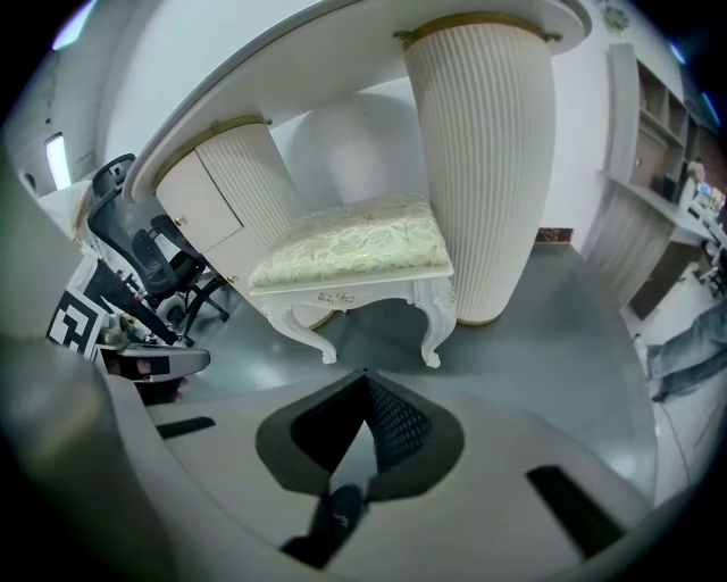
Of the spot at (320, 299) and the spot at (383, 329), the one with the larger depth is the spot at (383, 329).
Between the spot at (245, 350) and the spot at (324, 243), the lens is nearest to the spot at (324, 243).
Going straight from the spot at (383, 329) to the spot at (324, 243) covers 17.0 inches.
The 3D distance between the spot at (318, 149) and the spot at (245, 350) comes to 41.3 inches.
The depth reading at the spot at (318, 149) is 27.3 inches.
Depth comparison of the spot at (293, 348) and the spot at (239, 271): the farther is the spot at (293, 348).
